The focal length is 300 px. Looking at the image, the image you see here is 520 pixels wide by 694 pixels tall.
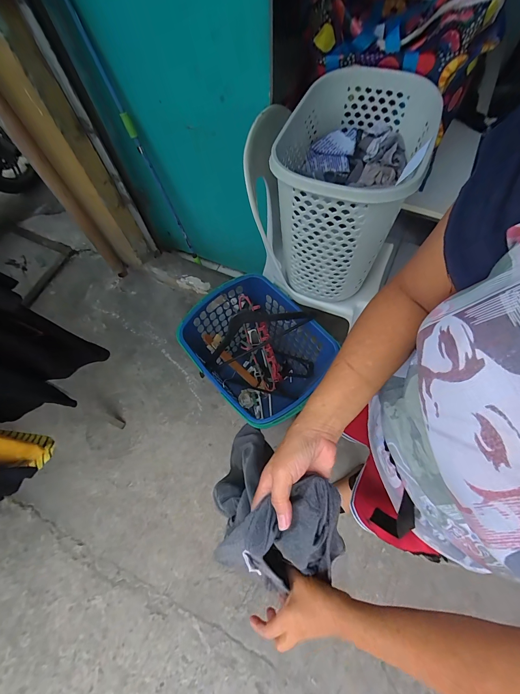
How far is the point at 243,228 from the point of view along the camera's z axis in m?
1.41

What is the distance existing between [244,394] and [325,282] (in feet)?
1.96

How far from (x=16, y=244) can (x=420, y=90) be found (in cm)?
164.6

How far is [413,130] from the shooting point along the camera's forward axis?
0.76 m

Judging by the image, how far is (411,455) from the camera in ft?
1.08

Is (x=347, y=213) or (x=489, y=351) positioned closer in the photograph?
(x=489, y=351)

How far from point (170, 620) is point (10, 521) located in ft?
2.20

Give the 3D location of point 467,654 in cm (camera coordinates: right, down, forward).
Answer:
(17.6, 26.2, 25.1)

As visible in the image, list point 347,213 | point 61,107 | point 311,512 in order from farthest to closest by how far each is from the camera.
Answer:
point 61,107 > point 347,213 > point 311,512

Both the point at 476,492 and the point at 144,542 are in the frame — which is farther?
the point at 144,542

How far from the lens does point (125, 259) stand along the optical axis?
133.4 cm

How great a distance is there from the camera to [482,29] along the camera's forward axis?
676 mm

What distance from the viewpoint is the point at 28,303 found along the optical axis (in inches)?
49.27

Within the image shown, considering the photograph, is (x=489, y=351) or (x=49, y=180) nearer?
(x=489, y=351)

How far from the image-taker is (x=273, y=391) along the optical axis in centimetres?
113.1

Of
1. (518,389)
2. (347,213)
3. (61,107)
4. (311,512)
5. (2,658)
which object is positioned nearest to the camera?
(518,389)

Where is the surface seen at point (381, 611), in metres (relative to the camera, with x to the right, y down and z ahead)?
(0.131, 0.285, 0.318)

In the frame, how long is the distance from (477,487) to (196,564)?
3.610ft

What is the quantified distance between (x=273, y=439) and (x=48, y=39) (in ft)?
4.15

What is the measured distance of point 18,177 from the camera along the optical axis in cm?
142.1

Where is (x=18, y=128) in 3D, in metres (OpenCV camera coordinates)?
(-0.624, -0.565, 0.764)

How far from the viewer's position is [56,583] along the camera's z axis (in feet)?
3.27

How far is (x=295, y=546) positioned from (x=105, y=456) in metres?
1.09
